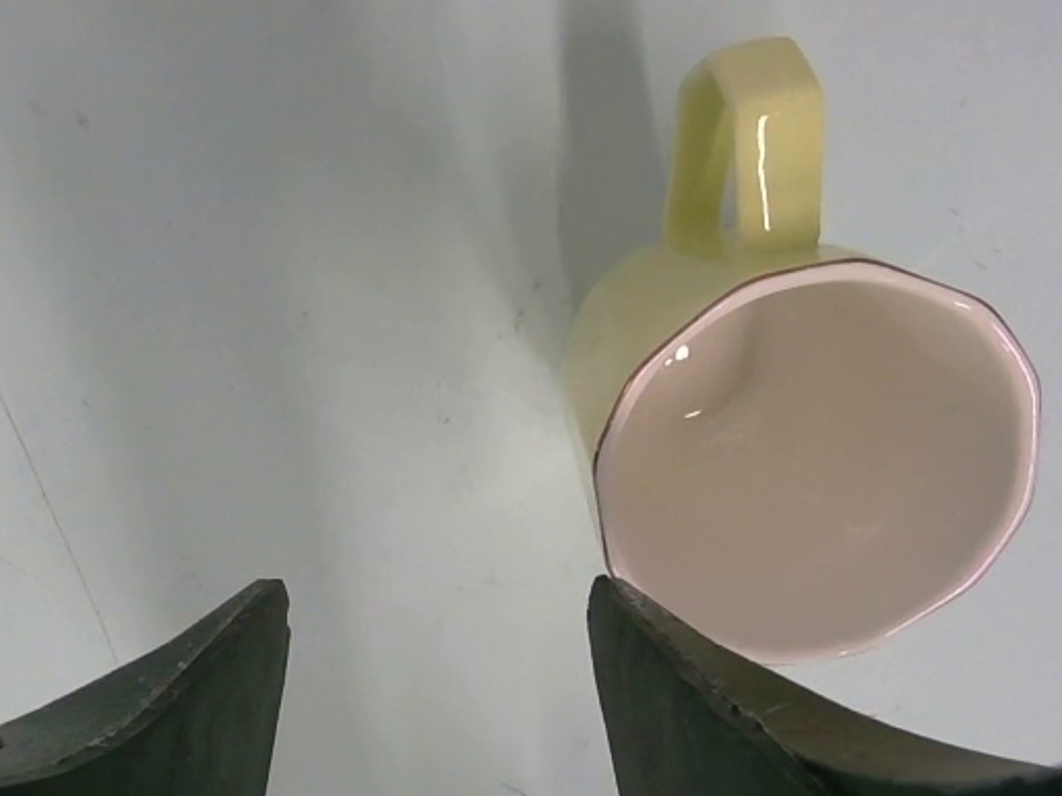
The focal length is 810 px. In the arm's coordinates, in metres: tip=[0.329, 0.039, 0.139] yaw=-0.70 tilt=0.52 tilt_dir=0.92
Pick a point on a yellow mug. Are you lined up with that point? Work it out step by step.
Yellow mug: pixel (806, 474)
Spot straight below the gripper: (452, 415)
Offset right in the image ≈ 0.092 m
Offset up in the image ≈ 0.001 m
Image right, in the arm's axes = (cos(yaw), sin(yaw)) = (cos(-0.70), sin(-0.70)) = (0.765, -0.644)
Image up, in the arm's axes = (-sin(yaw), cos(yaw)) = (0.644, 0.765)
Move = offset right × image right + offset up × image up = 0.092 × (0.765, -0.644) + 0.001 × (0.644, 0.765) = (0.071, -0.058) m
Target = tip + move = (0.329, 0.039) + (0.071, -0.058) = (0.400, -0.019) m
Distance to move = √(0.071² + (-0.058)²) = 0.092 m
Lined up (within 0.02 m)? 0.092 ≥ 0.02, so no
